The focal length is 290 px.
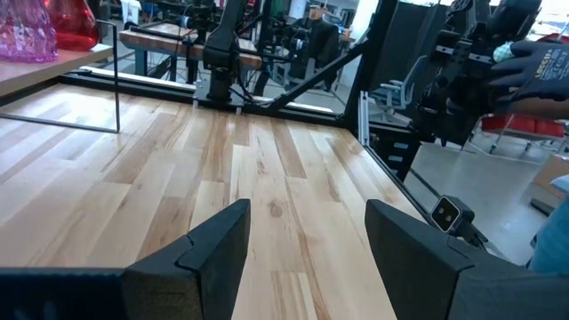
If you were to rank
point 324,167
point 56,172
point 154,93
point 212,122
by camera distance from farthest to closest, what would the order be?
1. point 154,93
2. point 212,122
3. point 324,167
4. point 56,172

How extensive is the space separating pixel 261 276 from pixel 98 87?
0.65 metres

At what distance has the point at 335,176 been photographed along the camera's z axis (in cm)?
54.2

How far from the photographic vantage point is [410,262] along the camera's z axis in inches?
3.03

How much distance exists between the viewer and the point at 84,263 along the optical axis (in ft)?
0.89

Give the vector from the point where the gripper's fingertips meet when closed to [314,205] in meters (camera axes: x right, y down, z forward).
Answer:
(0.032, 0.047, 0.330)

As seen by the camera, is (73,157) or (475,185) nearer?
(73,157)

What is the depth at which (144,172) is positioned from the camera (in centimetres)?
42.3

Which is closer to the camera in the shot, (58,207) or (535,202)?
(58,207)

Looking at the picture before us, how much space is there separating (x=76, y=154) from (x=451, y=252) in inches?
19.92

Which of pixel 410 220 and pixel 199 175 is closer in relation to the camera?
pixel 410 220

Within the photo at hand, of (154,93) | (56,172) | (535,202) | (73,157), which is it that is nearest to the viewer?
(56,172)

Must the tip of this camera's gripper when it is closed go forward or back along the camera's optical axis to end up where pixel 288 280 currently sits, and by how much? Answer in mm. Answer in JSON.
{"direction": "forward", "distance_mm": 194}

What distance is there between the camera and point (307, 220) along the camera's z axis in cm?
40.4

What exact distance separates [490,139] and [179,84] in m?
4.67

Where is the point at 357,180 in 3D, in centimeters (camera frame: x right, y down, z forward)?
(13.7, 3.3, 55.0)

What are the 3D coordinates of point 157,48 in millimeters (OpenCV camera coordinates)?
(-737, -655, 1639)

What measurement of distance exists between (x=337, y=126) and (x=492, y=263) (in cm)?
77.5

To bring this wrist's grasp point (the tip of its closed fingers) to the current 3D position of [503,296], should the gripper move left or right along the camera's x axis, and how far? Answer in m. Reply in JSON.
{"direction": "right", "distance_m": 0.027}

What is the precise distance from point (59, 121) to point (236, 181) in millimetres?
343

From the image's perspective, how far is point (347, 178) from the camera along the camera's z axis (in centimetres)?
54.4

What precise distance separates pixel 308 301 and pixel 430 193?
2837 mm

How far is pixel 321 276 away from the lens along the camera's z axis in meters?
0.32

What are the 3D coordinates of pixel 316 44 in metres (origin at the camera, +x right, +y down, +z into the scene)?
(0.302, -1.162, 2.833)

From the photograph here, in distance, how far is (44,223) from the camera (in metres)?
0.30

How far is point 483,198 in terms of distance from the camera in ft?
9.15

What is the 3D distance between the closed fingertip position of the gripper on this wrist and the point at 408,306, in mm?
44
